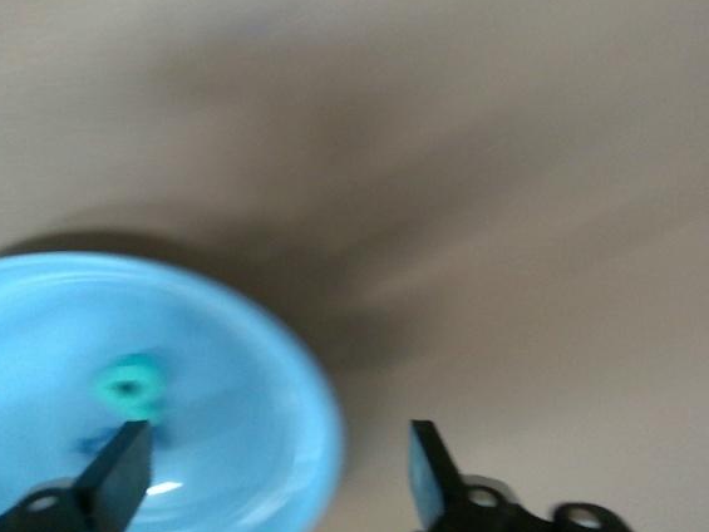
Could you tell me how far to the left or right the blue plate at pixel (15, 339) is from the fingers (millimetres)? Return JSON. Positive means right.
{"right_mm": -109}
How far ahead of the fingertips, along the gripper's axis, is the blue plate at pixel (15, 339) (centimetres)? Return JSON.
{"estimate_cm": 3.2}
